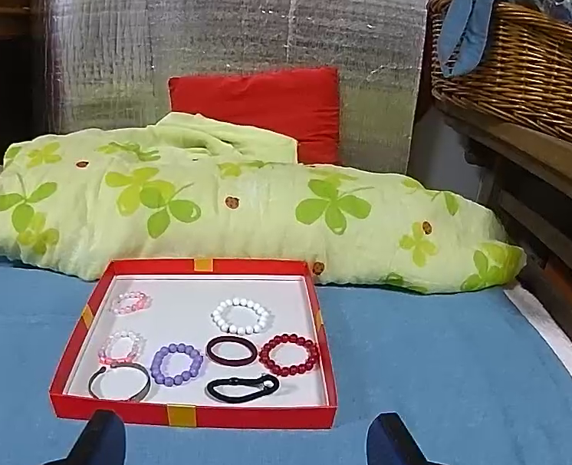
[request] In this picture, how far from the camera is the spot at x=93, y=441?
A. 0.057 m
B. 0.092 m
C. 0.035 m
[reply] B
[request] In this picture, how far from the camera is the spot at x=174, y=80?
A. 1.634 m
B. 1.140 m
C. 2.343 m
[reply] B
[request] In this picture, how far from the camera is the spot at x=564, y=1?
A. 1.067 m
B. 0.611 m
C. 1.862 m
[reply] B
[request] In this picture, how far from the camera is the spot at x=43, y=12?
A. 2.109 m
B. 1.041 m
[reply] B
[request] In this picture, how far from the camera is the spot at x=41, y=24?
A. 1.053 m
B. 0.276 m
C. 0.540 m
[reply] A
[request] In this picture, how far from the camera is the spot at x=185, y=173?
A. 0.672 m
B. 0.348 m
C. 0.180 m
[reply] A
